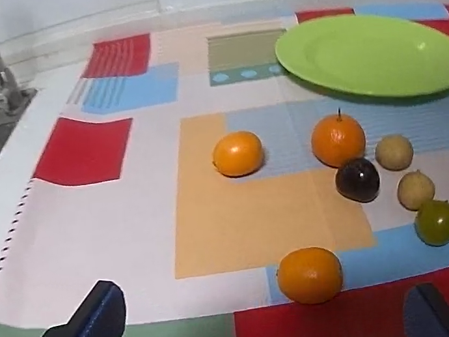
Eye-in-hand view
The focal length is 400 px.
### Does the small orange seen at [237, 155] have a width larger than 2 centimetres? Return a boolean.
True

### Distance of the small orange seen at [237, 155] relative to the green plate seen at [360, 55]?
Approx. 23.5 centimetres

